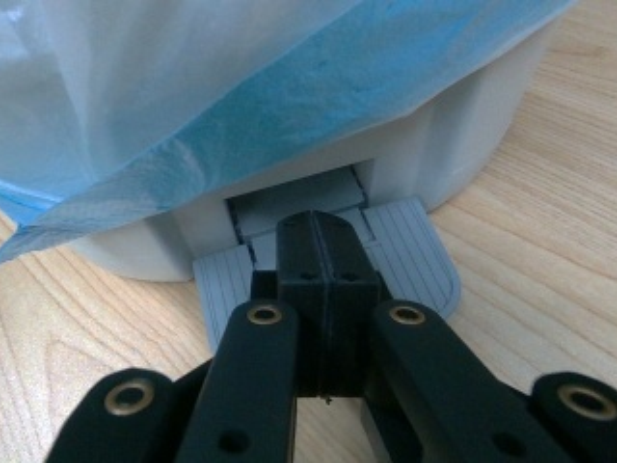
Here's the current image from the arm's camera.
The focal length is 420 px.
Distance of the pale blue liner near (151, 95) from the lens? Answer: 6 cm
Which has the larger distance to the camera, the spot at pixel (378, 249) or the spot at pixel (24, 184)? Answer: the spot at pixel (378, 249)
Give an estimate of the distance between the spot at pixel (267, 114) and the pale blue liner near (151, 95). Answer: 2 cm
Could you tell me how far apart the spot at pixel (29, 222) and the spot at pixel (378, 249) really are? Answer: 8 cm
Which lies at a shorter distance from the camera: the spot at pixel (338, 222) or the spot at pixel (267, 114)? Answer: the spot at pixel (267, 114)
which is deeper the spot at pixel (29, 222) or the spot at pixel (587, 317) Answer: the spot at pixel (587, 317)
